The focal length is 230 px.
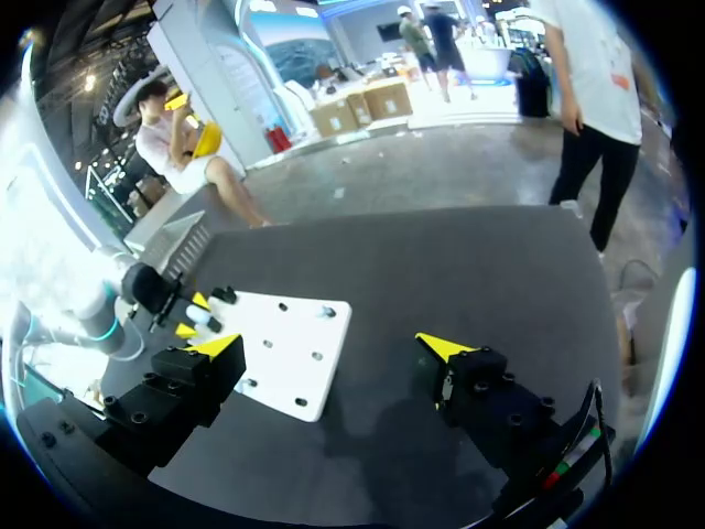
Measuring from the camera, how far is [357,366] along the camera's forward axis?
24.5 centimetres

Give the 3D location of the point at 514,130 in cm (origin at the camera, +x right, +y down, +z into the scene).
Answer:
(186.3, -134.3, 166.4)

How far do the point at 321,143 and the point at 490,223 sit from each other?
9.895 feet

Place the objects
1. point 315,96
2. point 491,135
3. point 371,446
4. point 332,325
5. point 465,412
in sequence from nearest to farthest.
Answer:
point 465,412 → point 371,446 → point 332,325 → point 491,135 → point 315,96

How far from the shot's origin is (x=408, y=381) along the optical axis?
0.697ft

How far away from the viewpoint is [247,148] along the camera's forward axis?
3.063 m

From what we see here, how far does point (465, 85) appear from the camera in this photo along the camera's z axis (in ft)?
8.023

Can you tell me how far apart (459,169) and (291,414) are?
1.879 meters

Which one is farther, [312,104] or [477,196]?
[312,104]

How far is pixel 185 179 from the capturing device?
1087 mm

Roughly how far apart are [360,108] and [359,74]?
1.498m

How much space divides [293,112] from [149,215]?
2600 millimetres

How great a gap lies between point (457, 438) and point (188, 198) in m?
1.346

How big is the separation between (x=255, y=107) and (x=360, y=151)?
1880 mm

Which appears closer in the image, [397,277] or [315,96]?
[397,277]

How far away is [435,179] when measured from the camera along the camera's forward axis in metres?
1.590

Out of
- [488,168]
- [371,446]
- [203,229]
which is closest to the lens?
[371,446]

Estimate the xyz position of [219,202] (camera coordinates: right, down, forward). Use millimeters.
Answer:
(-666, -308, 1162)

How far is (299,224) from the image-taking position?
47.7cm

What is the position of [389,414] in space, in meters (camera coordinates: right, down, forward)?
(0.051, 0.161, 0.195)

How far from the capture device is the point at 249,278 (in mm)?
420

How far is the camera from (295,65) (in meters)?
2.821

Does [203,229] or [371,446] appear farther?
[203,229]
